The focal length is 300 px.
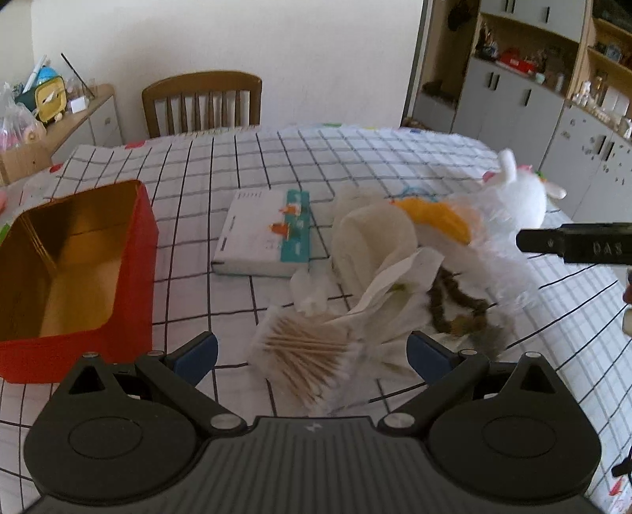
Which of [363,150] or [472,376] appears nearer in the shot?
[472,376]

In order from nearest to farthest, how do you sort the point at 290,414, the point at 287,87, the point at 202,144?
the point at 290,414
the point at 202,144
the point at 287,87

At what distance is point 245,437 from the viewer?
54 mm

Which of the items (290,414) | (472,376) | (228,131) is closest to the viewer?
(472,376)

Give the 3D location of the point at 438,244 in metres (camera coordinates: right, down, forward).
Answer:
(0.135, -0.020, 0.298)

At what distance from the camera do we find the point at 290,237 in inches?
10.55

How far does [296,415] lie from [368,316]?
8.7 centimetres

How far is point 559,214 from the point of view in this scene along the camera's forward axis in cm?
41.5

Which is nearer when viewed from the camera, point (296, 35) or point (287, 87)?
point (296, 35)

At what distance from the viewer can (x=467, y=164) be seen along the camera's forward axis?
49.1 cm

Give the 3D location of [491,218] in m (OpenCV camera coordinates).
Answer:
(0.205, -0.051, 0.292)

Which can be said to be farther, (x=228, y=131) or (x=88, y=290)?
(x=228, y=131)

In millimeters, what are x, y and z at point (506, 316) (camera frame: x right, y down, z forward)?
(167, 45, 214)

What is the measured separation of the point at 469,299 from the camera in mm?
245

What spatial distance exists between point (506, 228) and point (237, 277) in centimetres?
30.4

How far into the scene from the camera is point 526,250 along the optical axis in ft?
0.584

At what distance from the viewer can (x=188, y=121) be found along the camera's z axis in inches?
38.46

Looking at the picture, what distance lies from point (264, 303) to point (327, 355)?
0.077 m

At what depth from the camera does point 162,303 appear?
230mm

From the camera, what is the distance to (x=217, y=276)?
0.256 m

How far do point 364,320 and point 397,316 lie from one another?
28mm

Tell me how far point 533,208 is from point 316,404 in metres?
0.349

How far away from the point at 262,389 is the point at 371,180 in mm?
313
